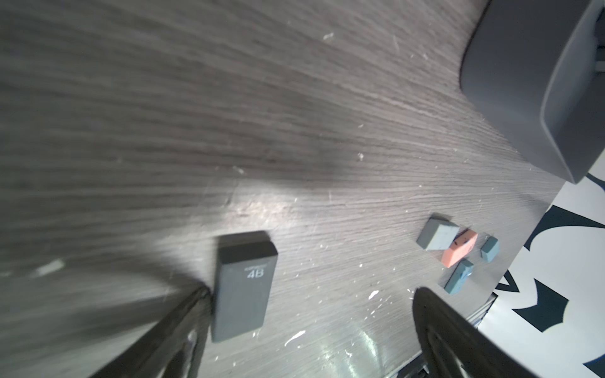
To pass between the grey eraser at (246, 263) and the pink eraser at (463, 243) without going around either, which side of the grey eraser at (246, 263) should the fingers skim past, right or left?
right
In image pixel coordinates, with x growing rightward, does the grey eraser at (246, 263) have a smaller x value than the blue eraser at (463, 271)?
yes
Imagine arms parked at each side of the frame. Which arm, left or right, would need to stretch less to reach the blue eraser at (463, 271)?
right
